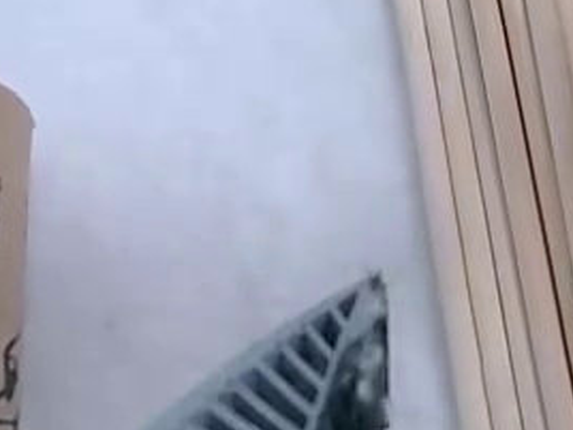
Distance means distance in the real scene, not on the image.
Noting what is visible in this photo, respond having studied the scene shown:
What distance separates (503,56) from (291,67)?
0.044 metres

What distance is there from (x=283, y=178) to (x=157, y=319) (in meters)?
0.036

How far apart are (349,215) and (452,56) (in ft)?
0.124

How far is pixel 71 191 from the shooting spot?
8.01 inches

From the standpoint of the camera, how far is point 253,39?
0.202 m

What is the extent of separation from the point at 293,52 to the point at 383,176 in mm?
33

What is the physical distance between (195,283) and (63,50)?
2.31 inches

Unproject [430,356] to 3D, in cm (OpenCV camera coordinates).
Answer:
(2.7, 2.6, 18.1)

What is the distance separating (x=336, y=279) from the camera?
0.188 meters

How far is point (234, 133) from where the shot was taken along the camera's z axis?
0.651ft

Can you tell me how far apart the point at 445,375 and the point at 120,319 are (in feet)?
0.208

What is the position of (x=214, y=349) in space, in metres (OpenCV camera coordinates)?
(-0.013, 0.025, 0.190)

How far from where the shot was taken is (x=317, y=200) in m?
0.192

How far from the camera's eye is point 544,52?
7.26 inches

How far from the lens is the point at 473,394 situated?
6.86 inches

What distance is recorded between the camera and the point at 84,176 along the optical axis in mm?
204

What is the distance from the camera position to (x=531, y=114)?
0.183 meters

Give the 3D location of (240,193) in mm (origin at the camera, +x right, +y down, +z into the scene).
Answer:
(-9, -4, 196)
